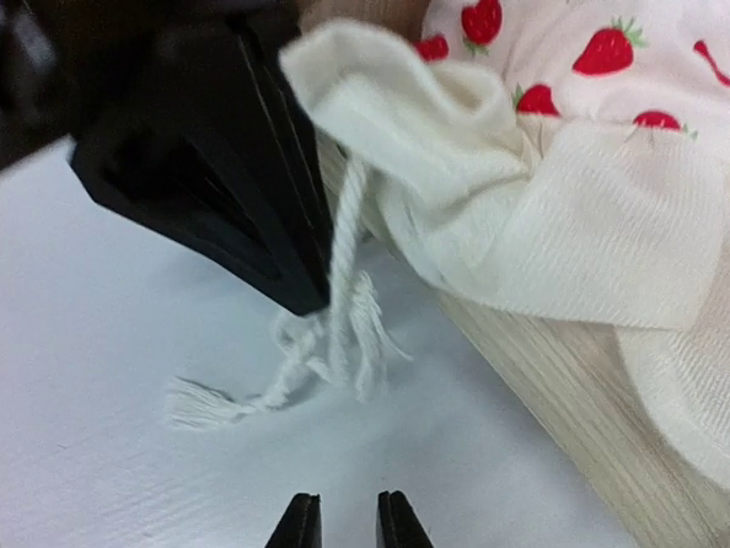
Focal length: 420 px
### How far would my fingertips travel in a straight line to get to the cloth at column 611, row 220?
8.9 centimeters

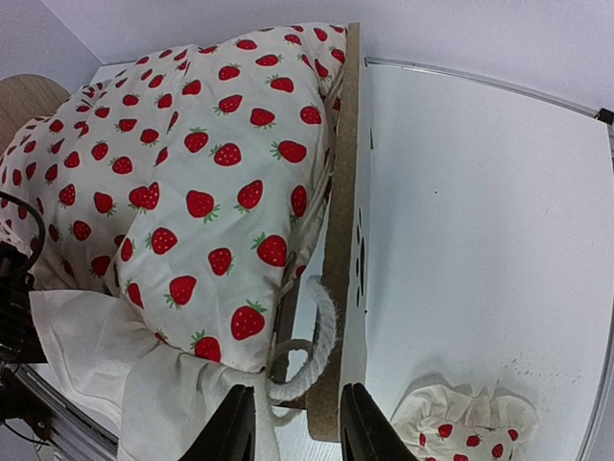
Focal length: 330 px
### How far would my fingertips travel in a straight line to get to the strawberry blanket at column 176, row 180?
14.6 centimeters

